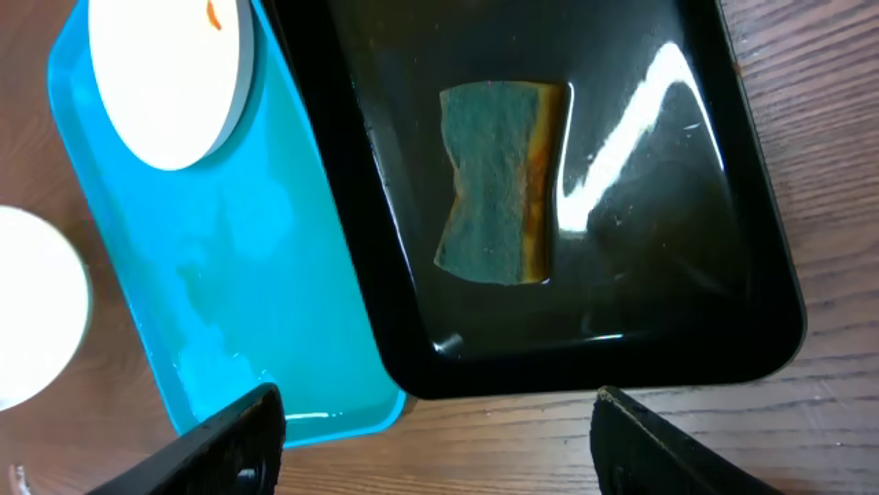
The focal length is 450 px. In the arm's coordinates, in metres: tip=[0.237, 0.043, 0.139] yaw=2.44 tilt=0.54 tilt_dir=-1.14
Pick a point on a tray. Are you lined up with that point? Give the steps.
Tray: pixel (221, 231)
Spot straight below the gripper: (577, 263)
Gap right in the image ≈ -0.281 m
Gap up in the image ≈ -0.010 m, after correcting for the viewing angle (in raw pixels, the point is above the landing spot)
Image right, in the arm's axes = (cos(yaw), sin(yaw)) = (cos(2.44), sin(2.44)) = (-0.764, 0.645)
Image up, in the arm's axes = (-sin(yaw), cos(yaw)) = (-0.645, -0.764)
Move = gap right × image right + gap up × image up = -0.281 × (-0.764, 0.645) + (-0.010) × (-0.645, -0.764) = (0.221, -0.174) m
Target = tip + move = (0.237, 0.043) + (0.221, -0.174) = (0.458, -0.131) m
Length of the move = √(0.221² + (-0.174)²) = 0.281 m
Lined up (within 0.02 m)? 0.281 ≥ 0.02, so no
